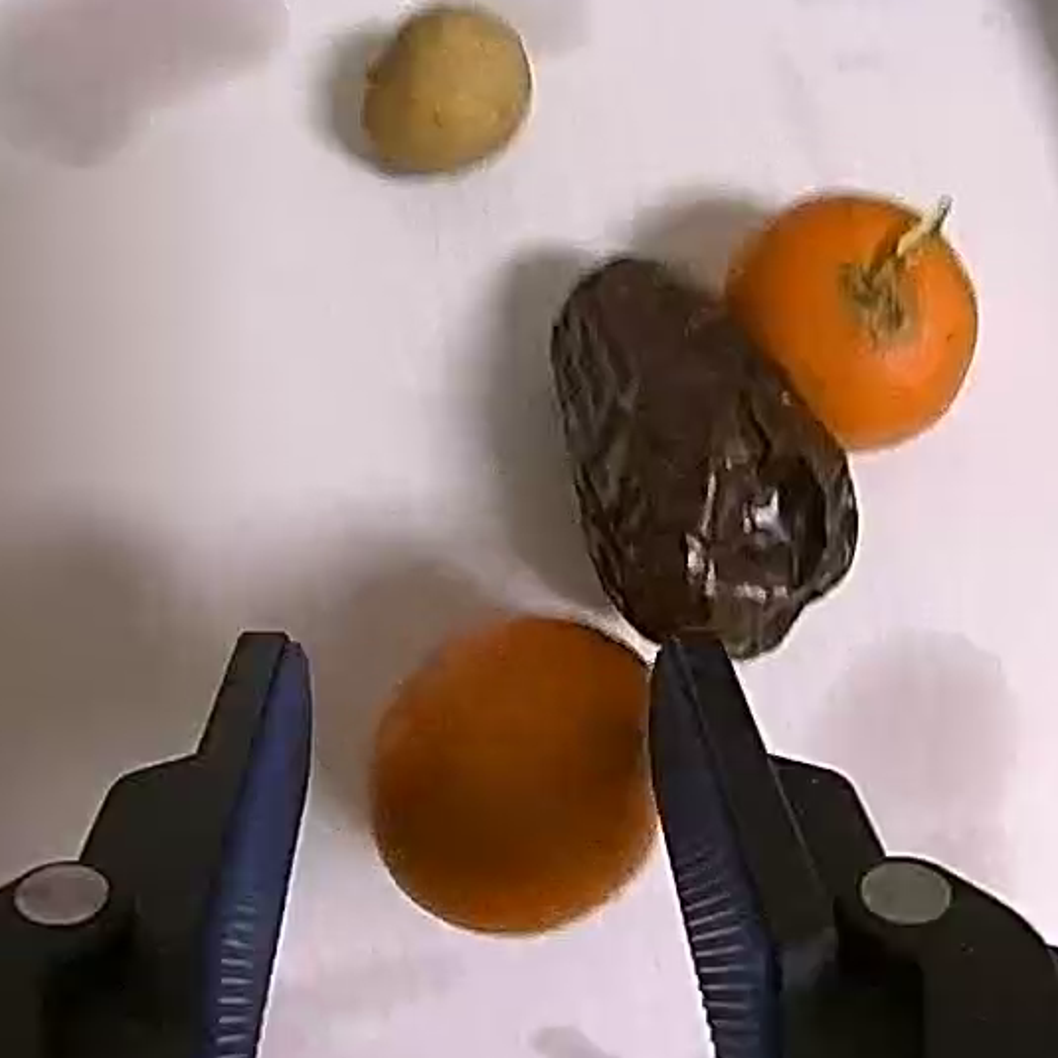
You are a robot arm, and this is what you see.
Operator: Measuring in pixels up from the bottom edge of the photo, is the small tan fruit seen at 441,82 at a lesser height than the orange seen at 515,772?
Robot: no
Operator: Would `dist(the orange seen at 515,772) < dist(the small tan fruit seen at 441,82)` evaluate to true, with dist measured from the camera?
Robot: yes
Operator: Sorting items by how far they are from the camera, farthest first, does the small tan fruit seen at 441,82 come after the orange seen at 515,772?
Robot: no
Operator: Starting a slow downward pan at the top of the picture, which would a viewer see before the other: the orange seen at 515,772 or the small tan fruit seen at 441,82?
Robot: the small tan fruit
